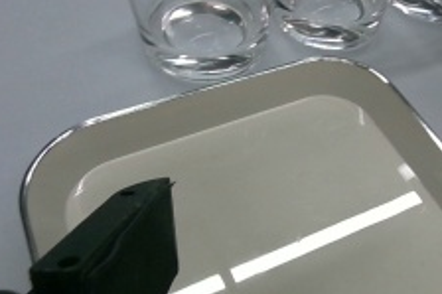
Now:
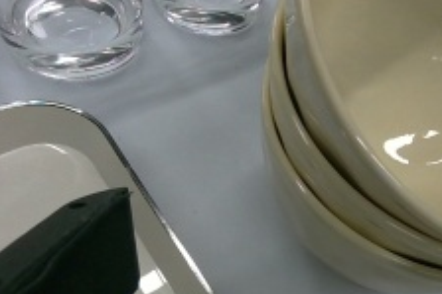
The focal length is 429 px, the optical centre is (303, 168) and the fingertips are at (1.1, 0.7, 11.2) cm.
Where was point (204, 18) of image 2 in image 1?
[417, 5]
